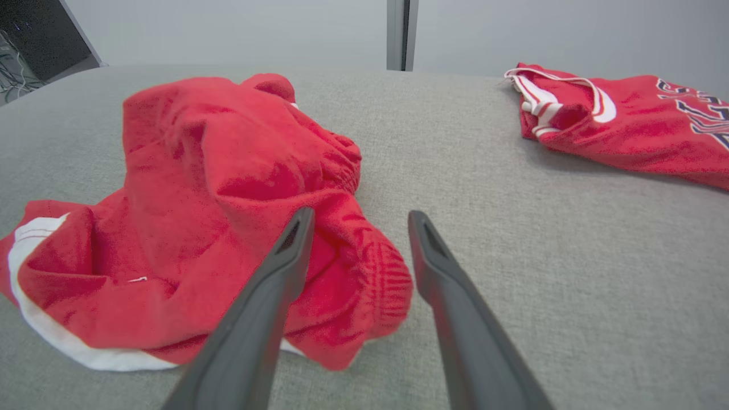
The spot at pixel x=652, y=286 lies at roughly 15.1 cm from the camera.
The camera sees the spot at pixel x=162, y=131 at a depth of 13.7 cm.
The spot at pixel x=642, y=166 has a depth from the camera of 20.3 cm.
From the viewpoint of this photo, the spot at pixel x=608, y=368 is 12.7 cm away.
